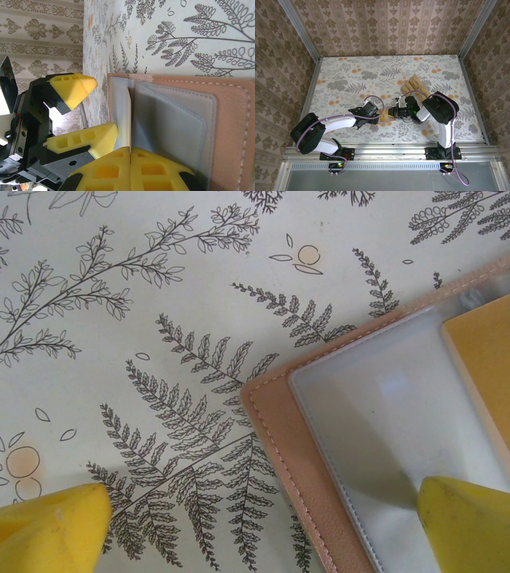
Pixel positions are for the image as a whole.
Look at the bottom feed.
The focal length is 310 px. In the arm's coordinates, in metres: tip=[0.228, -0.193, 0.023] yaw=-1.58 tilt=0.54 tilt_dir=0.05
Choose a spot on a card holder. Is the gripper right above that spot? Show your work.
Card holder: at (279, 430)
Where the gripper would land: (265, 486)
Offset right in the picture ≈ 0.005 m
Offset up in the picture ≈ 0.019 m
Picture right, in the arm's axes = (cos(yaw), sin(yaw)) = (cos(-1.58), sin(-1.58)) = (-0.009, -1.000)
Picture up, in the arm's axes = (-sin(yaw), cos(yaw)) = (1.000, -0.009)
Move = offset right × picture right + offset up × picture up = 0.005 × (-0.009, -1.000) + 0.019 × (1.000, -0.009) = (0.019, -0.005) m
Target = tip + move = (0.228, -0.193) + (0.019, -0.005) = (0.247, -0.198) m
Length of the move = √(0.019² + (-0.005)²) = 0.01965 m
Lined up (within 0.02 m)? 0.01965 < 0.02, so yes
